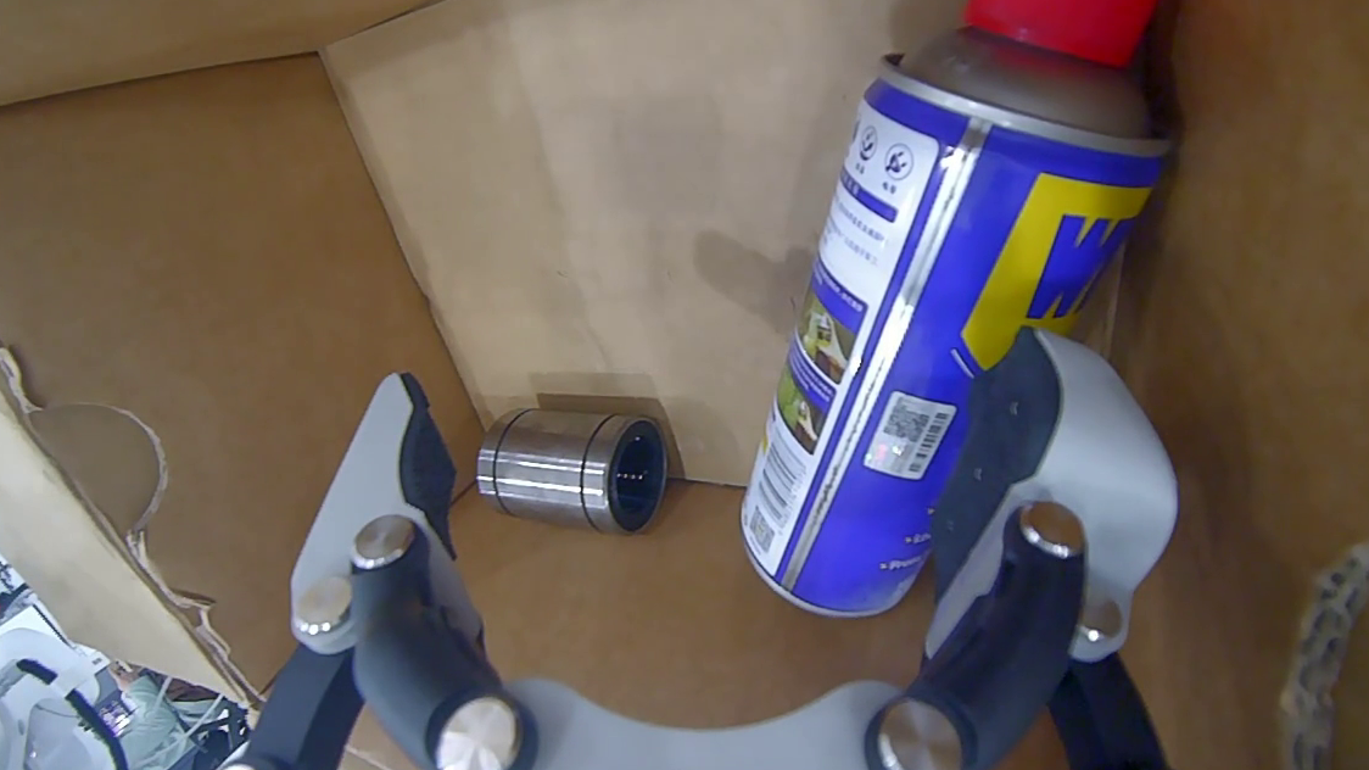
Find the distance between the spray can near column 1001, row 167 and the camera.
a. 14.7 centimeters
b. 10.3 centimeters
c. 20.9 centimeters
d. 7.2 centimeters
b
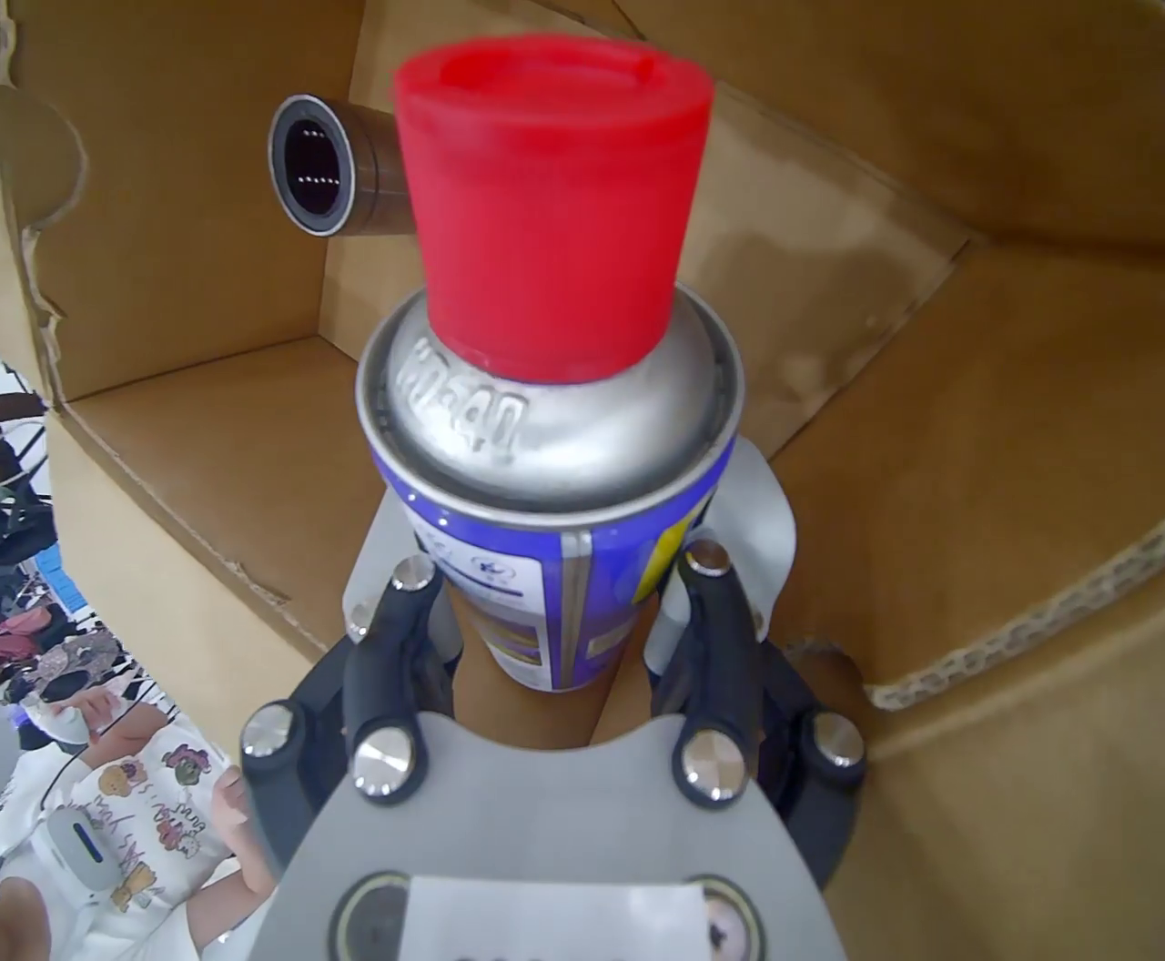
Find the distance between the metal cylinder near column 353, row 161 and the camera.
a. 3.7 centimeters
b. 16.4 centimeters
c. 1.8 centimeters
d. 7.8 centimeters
b
